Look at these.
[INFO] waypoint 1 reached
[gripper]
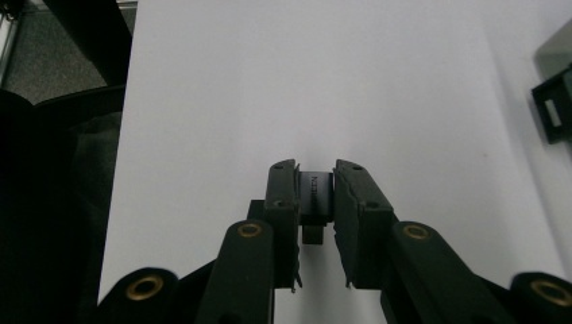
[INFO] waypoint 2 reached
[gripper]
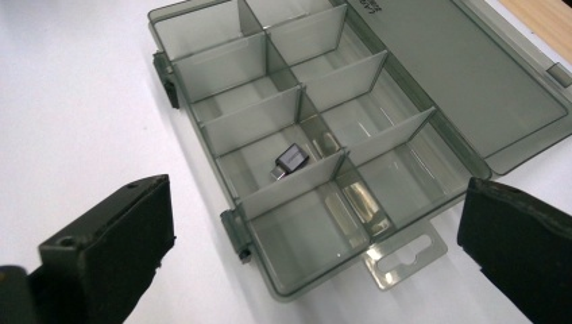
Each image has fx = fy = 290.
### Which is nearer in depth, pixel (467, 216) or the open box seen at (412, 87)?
pixel (467, 216)

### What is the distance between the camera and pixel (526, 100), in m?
0.223

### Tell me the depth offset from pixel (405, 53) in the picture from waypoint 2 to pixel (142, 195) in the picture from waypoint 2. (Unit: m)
-0.163

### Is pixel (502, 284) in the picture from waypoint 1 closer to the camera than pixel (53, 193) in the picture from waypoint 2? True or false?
true

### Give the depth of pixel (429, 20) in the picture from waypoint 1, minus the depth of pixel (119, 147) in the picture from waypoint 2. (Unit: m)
-0.040

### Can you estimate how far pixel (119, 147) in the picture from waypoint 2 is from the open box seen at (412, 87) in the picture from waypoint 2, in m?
0.196

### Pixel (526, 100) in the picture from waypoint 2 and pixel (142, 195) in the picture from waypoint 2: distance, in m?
0.273

